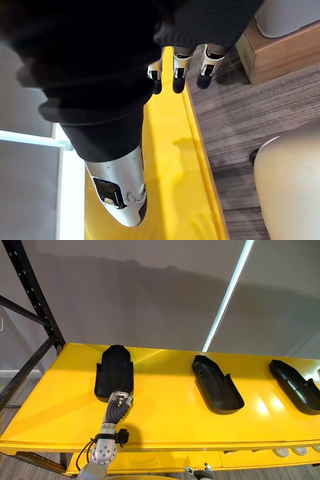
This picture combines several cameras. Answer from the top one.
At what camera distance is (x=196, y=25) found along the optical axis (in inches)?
2.06

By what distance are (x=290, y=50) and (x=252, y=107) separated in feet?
0.68

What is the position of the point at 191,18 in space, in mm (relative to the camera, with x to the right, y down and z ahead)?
(11, -35, 49)

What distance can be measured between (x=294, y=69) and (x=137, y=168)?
0.71m

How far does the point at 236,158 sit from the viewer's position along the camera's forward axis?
21.77 inches

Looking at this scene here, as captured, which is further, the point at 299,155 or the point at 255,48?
the point at 255,48

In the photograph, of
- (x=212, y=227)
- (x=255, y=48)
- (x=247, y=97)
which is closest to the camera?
(x=212, y=227)

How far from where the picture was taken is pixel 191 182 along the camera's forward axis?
0.36 m

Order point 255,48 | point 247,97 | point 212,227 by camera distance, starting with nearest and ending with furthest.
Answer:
point 212,227
point 255,48
point 247,97

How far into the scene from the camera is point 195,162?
1.224 ft

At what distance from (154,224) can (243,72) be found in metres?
0.65

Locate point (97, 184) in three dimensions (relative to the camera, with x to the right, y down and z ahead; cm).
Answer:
(-2.6, 2.6, 6.7)

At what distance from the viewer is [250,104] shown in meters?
0.58

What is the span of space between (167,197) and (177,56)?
33.2 cm

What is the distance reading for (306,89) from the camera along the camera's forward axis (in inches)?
20.05

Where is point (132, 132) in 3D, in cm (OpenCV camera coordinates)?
(-0.9, 0.3, 5.9)

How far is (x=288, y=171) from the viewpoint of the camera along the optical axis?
123 millimetres

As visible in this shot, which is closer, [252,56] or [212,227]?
[212,227]

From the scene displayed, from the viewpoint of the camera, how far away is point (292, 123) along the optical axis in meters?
0.51

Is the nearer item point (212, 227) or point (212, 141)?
point (212, 227)

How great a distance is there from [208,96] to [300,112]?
12.49 inches

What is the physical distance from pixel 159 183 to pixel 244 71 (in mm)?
579

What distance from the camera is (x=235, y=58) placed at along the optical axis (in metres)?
0.67
